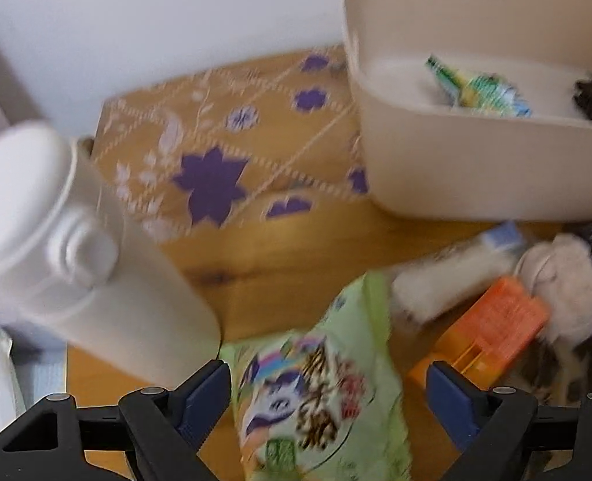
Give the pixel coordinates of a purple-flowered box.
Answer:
[226,157]

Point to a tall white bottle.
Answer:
(58, 246)

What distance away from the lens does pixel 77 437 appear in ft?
0.212

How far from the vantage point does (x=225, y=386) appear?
119 millimetres

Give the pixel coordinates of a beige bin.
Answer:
[533,177]

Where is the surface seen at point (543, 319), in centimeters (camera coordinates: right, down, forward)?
(13.6, 4.2, 15.9)

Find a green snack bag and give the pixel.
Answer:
(318, 394)

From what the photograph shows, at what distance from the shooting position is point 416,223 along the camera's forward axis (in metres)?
0.239

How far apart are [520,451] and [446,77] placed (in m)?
0.230

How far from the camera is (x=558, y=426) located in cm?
6.5

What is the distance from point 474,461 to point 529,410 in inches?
1.11

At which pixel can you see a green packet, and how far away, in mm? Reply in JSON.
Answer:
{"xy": [479, 87], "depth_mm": 202}

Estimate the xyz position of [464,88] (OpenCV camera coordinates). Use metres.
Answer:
(0.110, -0.105, 0.206)

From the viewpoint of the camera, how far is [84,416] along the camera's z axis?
7.7 cm

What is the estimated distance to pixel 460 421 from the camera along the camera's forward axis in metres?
0.088

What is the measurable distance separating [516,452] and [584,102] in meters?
0.310

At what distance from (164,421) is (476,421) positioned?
8.3 centimetres

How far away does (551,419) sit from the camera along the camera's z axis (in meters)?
0.067

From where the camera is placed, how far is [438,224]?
0.235 m
